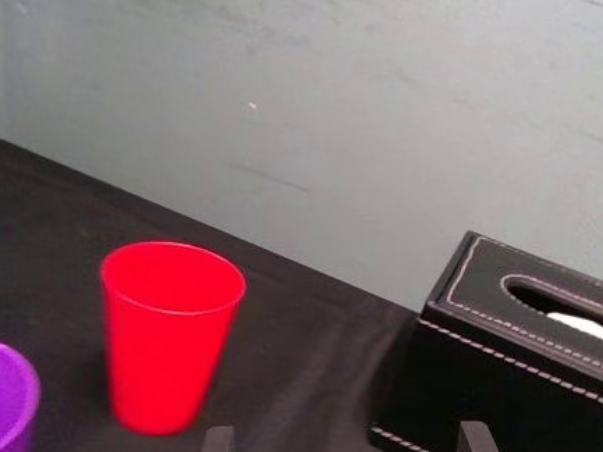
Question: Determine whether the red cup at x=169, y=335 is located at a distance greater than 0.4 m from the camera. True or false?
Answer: False

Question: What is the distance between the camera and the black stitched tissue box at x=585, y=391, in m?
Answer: Maybe 0.237 m.

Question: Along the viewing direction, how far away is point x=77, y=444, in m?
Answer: Maybe 0.251 m.

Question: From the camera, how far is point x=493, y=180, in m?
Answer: It's 0.672 m away.

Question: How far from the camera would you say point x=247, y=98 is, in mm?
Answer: About 762 mm.

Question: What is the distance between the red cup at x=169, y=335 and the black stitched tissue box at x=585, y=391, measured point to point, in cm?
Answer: Roughly 18.6 cm in a straight line.

